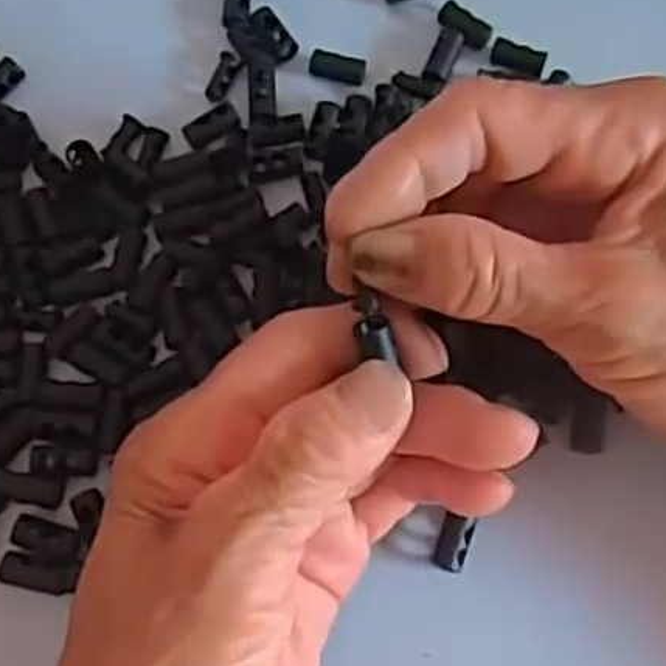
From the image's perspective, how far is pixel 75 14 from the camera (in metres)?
0.329

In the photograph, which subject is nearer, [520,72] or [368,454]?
[368,454]

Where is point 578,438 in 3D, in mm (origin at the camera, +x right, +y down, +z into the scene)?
(71, 30, 281)

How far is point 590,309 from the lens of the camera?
0.200 meters

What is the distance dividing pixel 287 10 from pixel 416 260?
15.3cm

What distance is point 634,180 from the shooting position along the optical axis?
0.215 m

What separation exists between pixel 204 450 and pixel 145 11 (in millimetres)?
177

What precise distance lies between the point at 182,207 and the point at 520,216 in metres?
0.110

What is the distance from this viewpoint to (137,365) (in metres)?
0.288

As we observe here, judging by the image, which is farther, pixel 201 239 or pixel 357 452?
pixel 201 239

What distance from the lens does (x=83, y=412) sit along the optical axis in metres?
0.282

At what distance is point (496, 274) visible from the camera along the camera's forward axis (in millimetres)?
203

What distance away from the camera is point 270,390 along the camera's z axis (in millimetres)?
225

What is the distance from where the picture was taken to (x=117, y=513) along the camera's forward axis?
0.221 m

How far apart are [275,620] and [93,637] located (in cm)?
3.9

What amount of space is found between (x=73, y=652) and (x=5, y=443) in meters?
0.086

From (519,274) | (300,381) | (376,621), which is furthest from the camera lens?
(376,621)

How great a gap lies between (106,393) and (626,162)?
0.157m

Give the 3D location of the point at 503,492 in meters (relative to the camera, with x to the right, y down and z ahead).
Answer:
(0.040, 0.037, 0.231)

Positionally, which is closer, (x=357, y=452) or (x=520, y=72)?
(x=357, y=452)

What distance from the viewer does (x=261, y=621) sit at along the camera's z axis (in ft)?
0.665

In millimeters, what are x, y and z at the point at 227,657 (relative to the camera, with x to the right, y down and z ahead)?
(-21, 65, 199)

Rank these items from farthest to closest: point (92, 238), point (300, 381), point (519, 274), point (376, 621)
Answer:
point (92, 238)
point (376, 621)
point (300, 381)
point (519, 274)
